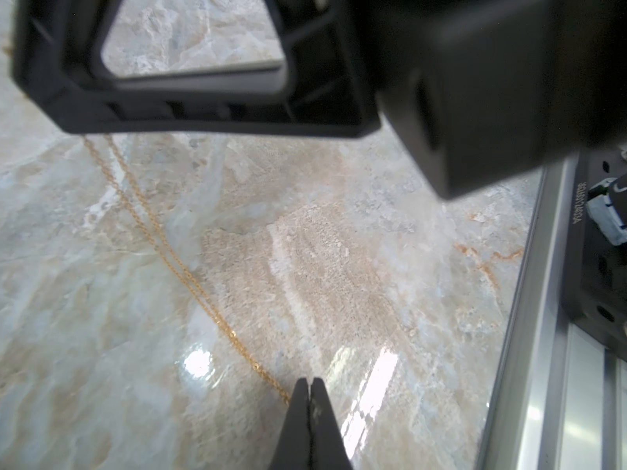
- the surface at (x=56, y=408) distance to camera: 9 centimetres
- farther target (the surface at (x=175, y=360), the surface at (x=351, y=293)): the surface at (x=351, y=293)
- sensor-to-surface at (x=218, y=362) distance: 10 centimetres
